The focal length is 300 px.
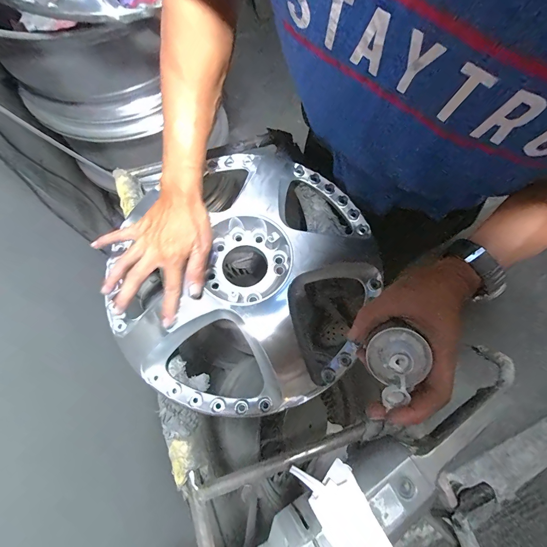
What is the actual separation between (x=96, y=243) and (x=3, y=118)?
2.396ft

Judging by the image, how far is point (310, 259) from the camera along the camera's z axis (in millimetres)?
434

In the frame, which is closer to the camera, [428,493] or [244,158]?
[428,493]

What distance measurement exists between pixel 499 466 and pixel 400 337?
117.1 cm

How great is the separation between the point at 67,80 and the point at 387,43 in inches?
25.97

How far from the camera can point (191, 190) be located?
1.278 feet

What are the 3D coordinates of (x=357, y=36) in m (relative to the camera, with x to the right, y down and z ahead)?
(0.065, -0.185, 0.231)

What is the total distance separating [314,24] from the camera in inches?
9.61

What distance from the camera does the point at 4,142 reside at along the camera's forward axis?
2.762 feet

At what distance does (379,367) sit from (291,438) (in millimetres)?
603

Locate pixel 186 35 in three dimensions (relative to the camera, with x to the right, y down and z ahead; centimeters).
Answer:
(-9.7, -26.5, 32.9)

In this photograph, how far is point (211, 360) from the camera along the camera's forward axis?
2.969 feet

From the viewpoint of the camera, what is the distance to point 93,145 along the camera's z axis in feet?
2.376

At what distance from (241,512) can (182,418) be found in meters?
0.444

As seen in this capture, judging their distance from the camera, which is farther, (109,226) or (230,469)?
(109,226)

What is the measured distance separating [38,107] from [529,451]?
181.2 centimetres

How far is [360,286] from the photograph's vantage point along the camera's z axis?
492mm

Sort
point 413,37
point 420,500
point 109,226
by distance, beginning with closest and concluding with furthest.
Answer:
point 413,37
point 420,500
point 109,226

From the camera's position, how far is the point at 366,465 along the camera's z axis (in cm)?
37.6

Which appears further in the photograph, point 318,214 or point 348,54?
point 318,214

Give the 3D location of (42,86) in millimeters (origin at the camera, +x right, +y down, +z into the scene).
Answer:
(-463, -374, 593)

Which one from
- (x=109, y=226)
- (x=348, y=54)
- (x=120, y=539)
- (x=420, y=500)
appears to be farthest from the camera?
(x=109, y=226)

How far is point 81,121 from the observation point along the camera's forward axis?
0.682 metres
